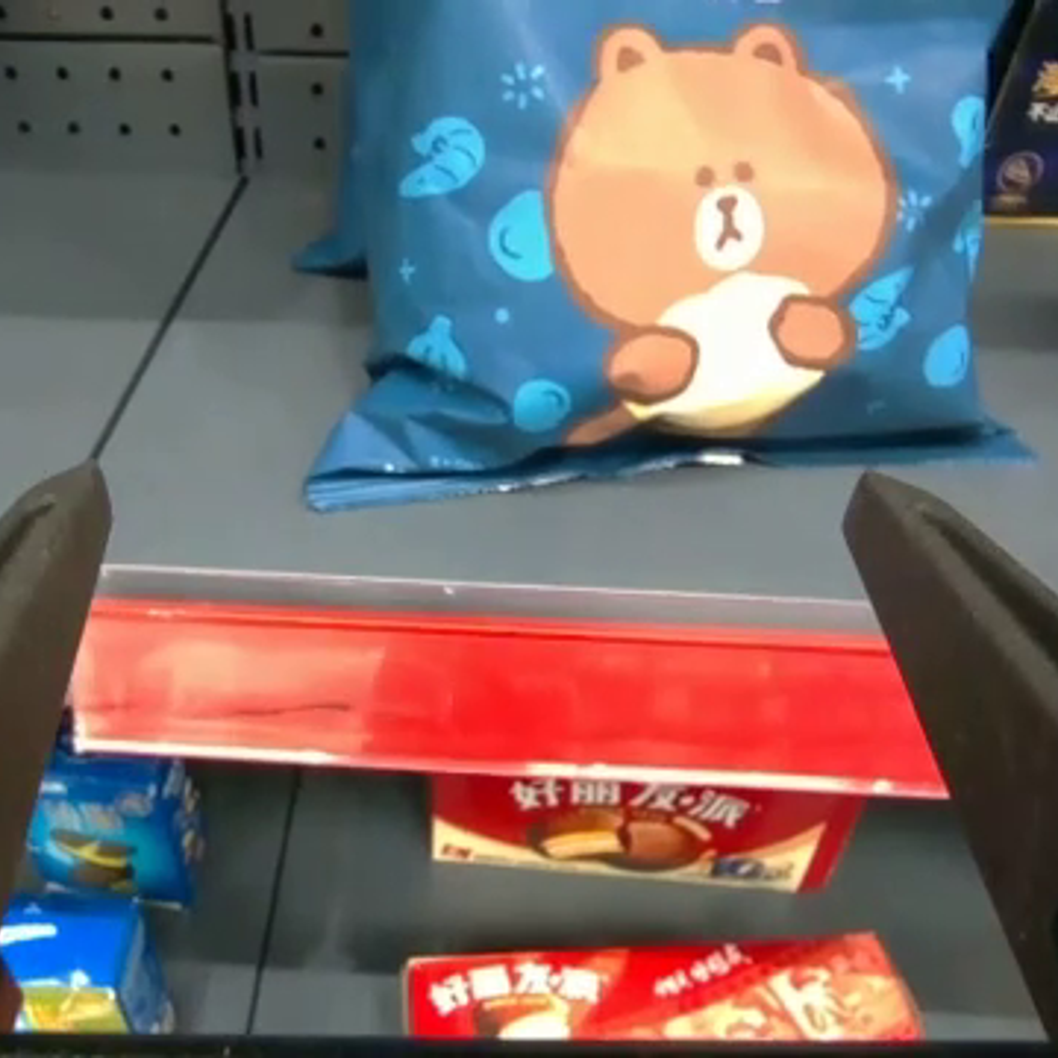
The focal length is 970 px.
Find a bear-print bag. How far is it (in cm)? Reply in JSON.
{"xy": [733, 236], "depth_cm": 21.2}
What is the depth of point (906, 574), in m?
0.11
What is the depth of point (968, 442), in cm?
26.7
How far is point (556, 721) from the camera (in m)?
0.23
